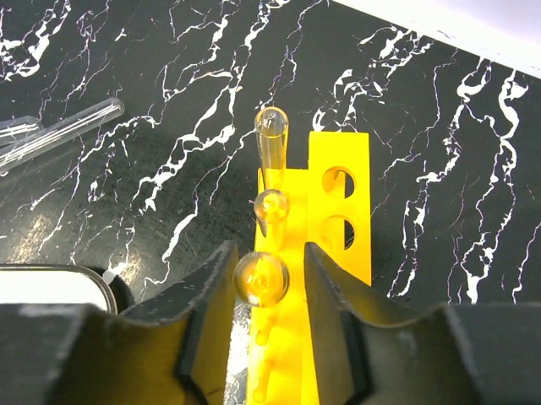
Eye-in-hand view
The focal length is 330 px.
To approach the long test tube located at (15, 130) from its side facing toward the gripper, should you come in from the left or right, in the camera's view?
right
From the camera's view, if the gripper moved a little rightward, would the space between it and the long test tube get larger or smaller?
larger
